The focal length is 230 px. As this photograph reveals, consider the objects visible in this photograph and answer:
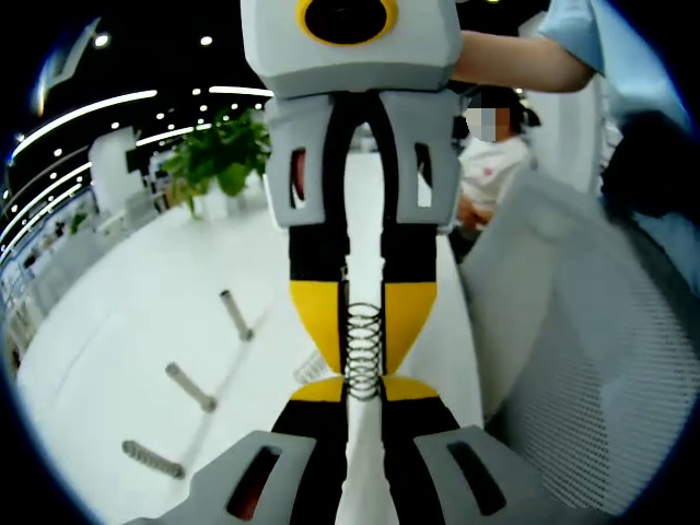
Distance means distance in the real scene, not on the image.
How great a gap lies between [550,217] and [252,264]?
39.5 centimetres

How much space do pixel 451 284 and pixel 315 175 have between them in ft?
0.746

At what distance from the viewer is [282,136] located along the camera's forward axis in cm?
8.4

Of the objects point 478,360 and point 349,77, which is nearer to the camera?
point 349,77

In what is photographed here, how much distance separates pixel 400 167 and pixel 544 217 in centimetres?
19.0

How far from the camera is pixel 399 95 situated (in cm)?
7.5

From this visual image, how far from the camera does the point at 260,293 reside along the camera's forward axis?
0.276 metres

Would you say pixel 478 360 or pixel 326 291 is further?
pixel 478 360

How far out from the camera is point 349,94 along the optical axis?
7.8 cm

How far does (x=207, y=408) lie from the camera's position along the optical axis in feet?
0.457

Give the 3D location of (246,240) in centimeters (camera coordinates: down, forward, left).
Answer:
(-5.5, 41.7, 21.6)

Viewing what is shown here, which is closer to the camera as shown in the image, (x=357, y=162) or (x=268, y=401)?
(x=268, y=401)

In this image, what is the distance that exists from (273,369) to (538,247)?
10.65 inches

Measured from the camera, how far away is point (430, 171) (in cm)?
8.3

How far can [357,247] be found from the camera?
1.163 feet

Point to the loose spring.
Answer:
[363,342]

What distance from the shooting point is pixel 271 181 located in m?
0.088

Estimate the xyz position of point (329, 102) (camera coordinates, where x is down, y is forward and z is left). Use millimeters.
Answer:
(-69, 79, 11)
